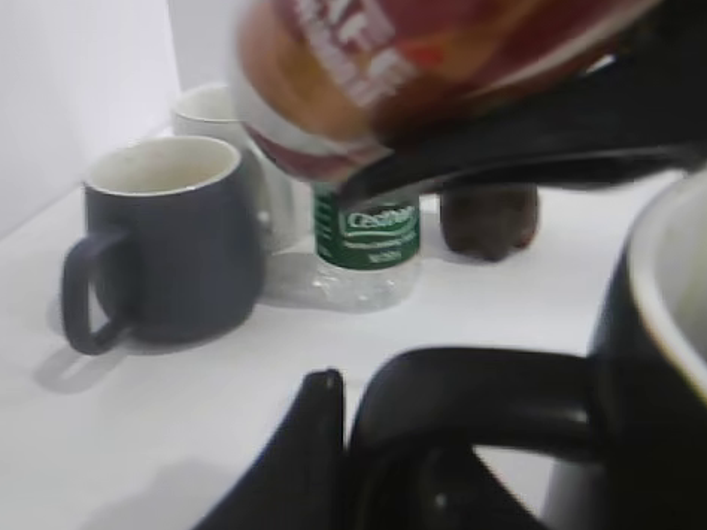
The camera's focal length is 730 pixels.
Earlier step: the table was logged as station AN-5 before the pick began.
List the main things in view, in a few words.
Mugs, a labelled bottle, a red-brown drink container, a dark brown object, black gripper
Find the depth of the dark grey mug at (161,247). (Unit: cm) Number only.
34.5
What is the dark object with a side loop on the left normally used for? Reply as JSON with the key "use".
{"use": "holding drinks"}
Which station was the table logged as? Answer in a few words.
AN-5
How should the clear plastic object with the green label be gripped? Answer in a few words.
Gently, so it isn't crushed
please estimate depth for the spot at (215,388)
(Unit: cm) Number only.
34.4
